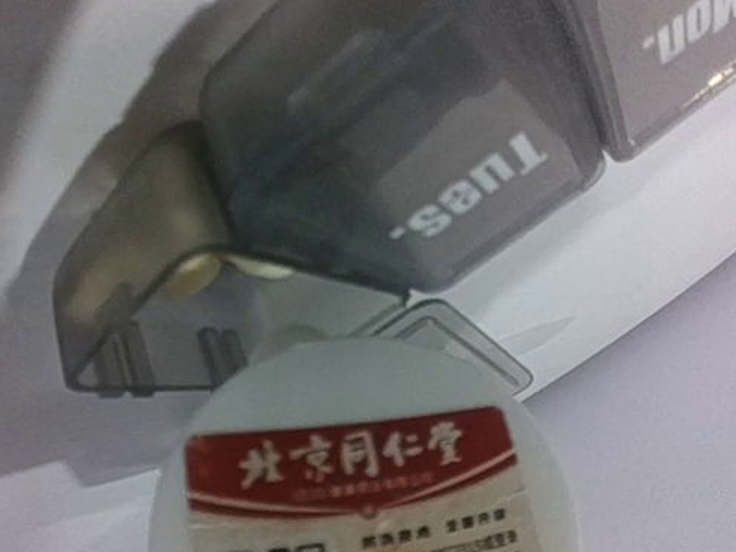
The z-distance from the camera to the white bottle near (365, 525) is 5.6 cm.
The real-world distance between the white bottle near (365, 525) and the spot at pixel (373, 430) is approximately 1.2 cm.
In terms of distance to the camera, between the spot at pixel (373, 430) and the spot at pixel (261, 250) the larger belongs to the spot at pixel (373, 430).
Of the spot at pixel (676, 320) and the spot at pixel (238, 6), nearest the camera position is the spot at pixel (238, 6).
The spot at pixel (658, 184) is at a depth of 13.5 cm.
